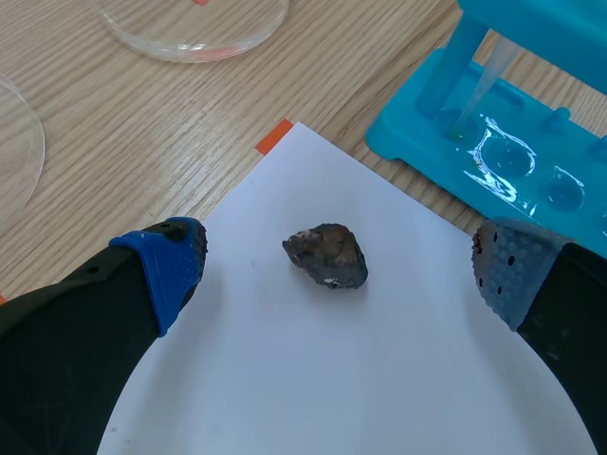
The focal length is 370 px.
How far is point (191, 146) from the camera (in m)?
0.145
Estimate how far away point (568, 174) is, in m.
0.138
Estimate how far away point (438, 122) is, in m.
0.140
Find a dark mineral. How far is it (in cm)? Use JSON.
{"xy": [325, 250], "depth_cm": 11.1}
